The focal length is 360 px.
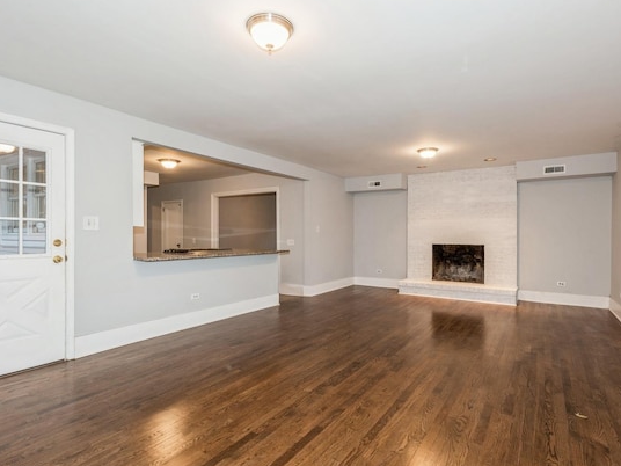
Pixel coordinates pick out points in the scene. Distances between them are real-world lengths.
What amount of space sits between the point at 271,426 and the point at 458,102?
3.25 m

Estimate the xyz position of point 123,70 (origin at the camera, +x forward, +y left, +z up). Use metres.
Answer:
(2.88, 1.49, 1.30)

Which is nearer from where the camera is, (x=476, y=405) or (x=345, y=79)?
(x=476, y=405)

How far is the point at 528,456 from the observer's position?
6.39ft

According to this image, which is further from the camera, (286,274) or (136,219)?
(286,274)

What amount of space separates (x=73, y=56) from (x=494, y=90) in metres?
3.43

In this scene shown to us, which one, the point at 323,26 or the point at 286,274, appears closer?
the point at 323,26

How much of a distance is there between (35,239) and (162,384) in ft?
5.80

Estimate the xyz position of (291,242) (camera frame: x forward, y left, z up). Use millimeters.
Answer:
(7099, 375, -199)

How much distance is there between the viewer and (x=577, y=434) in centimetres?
216

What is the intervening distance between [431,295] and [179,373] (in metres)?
5.08

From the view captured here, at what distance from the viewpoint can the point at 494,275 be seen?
22.0 feet

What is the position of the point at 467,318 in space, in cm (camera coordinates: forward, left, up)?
(516, -226, -123)

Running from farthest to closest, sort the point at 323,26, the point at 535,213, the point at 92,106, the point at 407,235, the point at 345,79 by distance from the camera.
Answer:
the point at 407,235
the point at 535,213
the point at 92,106
the point at 345,79
the point at 323,26

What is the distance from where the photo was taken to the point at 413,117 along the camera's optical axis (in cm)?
394

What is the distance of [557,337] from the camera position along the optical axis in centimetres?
419

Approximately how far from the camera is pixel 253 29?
2.19 meters

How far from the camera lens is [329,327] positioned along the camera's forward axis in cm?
465

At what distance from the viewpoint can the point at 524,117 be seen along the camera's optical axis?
12.9 ft

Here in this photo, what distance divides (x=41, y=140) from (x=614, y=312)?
7670 mm

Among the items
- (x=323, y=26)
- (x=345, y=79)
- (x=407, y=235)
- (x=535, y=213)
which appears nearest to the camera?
(x=323, y=26)

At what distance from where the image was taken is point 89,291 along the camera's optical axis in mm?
3598

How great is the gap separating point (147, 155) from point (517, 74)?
5.28 m
